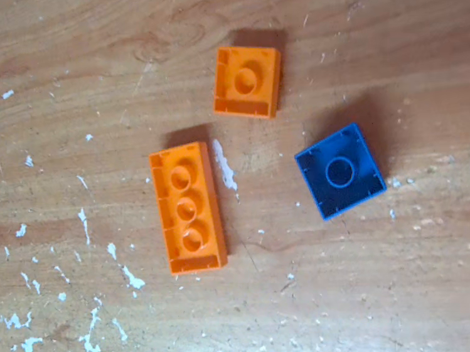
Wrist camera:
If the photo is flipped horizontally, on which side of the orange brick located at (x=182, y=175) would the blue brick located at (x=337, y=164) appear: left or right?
left
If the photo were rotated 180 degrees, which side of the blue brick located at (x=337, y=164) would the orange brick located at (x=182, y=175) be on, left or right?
right
